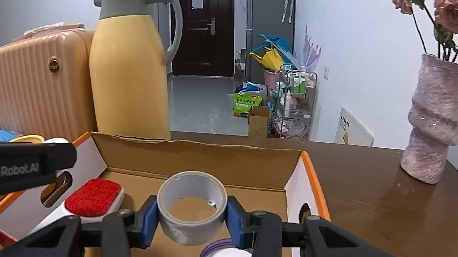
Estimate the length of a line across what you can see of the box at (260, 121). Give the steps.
Real size ≈ 18.1 cm
Opposite edges: (247, 120), (269, 122)
Size in the image = √((269 − 247)² + (122 − 120)²) = 22 px
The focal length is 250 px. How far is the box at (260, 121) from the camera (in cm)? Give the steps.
Depth = focal length × real size ÷ size in the image = 250 × 18.1 ÷ 22 = 205.7 cm
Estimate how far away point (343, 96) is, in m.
1.238
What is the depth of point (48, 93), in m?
0.404
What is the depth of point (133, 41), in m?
0.364
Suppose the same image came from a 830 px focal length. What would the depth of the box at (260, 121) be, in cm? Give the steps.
Depth = focal length × real size ÷ size in the image = 830 × 18.1 ÷ 22 = 682.9 cm
